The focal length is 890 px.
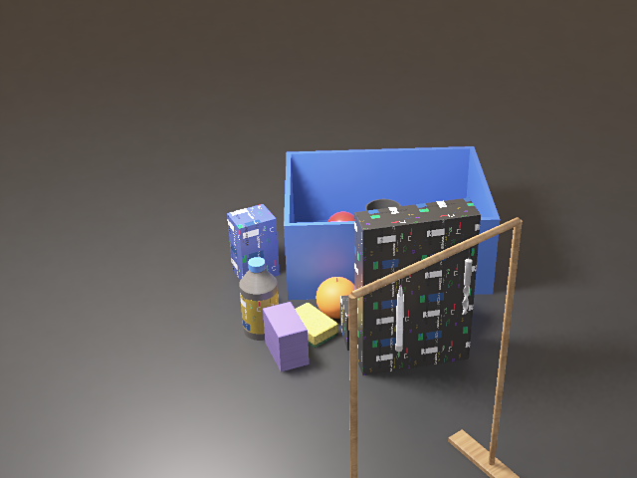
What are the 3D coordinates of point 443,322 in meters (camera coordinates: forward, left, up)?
(1.516, -0.213, -0.142)

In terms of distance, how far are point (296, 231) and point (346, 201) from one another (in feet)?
1.07

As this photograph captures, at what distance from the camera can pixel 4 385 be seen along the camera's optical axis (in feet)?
5.08

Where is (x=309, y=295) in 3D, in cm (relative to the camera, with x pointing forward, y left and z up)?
(173.1, 1.8, -10.9)

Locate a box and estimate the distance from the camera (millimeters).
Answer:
(253, 239), 1735 millimeters

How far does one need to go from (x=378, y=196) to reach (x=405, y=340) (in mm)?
504

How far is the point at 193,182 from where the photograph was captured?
7.044 feet

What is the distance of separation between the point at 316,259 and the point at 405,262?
292mm

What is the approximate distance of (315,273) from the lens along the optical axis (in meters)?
1.70

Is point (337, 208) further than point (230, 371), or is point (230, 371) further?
point (337, 208)

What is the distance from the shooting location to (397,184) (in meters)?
1.93

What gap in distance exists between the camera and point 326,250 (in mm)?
1676

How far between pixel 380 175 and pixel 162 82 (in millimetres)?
1028

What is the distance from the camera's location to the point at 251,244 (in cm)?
173.9

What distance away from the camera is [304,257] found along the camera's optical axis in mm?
1683

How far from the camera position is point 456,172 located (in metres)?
1.92

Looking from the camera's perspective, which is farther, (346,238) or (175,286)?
(175,286)

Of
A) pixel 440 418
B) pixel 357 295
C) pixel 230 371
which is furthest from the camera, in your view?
pixel 230 371
